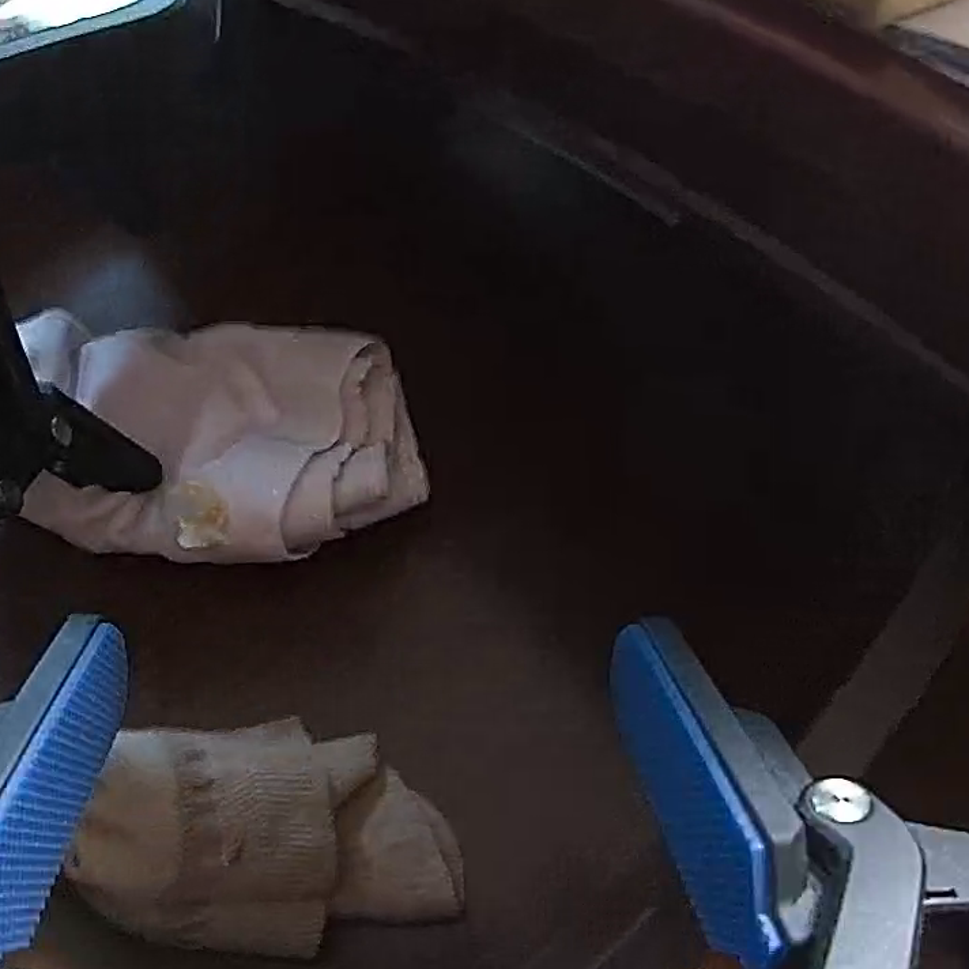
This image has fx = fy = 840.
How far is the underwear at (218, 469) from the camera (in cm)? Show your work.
Actual size ≈ 5.7 cm
Edges: (212, 564), (229, 324)
Size in pixels = √((229 - 212)² + (564 - 324)²) = 241 px
Distance = focal length × actual size / size in pixels = 840 × 5.7 / 241 = 19.9 cm
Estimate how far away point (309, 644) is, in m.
0.189
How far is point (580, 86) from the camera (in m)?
0.154
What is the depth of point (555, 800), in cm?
16.4
